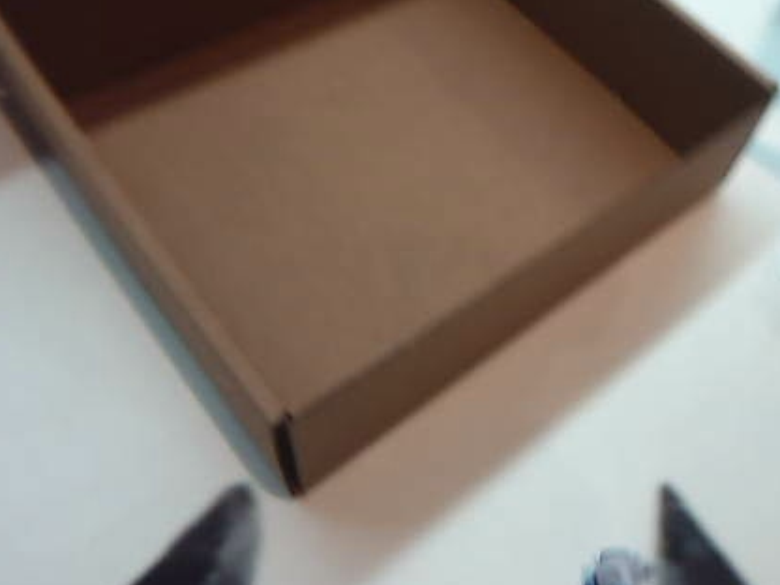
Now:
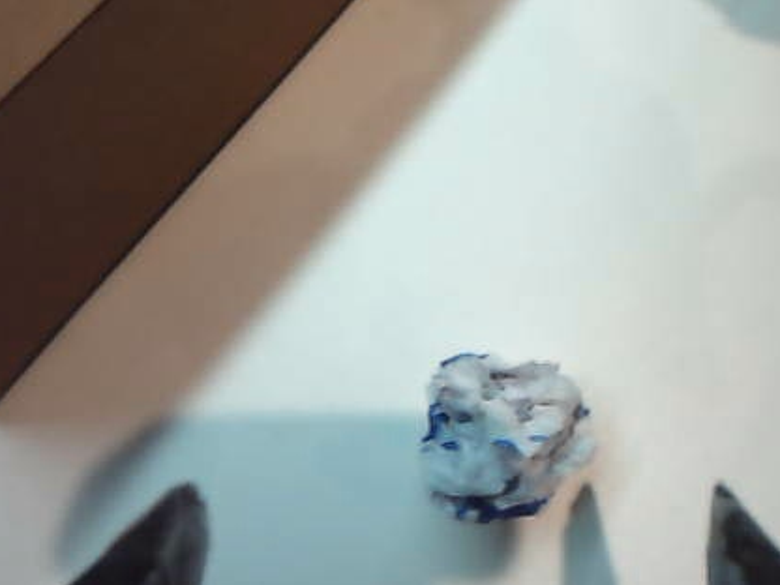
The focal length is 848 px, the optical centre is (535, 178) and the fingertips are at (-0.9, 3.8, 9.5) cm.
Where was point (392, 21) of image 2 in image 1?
[594, 318]
